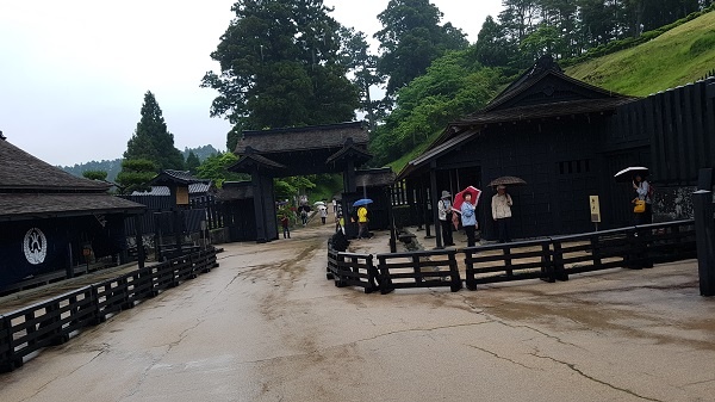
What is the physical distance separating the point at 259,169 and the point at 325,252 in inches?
386

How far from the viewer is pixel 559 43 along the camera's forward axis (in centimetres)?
5644

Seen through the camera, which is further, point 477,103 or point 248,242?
point 477,103

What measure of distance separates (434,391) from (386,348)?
1.76 m

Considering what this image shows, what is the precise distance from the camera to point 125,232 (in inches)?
1032

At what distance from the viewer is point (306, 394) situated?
5.56 m

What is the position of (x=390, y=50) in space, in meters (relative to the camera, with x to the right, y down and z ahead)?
(5.00, -22.93, 78.88)

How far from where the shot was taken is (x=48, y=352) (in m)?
9.12

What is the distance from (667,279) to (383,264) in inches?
211

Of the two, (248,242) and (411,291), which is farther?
(248,242)

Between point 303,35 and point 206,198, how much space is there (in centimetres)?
2848

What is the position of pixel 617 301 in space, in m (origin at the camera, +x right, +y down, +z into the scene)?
(4.17, 1.60, 8.27)

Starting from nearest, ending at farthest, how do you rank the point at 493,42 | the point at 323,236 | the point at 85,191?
1. the point at 85,191
2. the point at 323,236
3. the point at 493,42

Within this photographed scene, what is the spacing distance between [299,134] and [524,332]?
2873 cm

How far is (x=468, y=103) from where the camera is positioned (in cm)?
5022

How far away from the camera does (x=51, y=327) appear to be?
30.9 feet

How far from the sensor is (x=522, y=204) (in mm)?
17266

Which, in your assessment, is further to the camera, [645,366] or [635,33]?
[635,33]

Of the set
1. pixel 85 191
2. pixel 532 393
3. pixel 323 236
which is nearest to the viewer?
pixel 532 393

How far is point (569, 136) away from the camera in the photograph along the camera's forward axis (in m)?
16.9

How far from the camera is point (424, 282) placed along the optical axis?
1091 cm

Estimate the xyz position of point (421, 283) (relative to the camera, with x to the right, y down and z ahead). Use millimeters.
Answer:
(1348, 1739, 10922)

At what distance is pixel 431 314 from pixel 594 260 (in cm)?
431
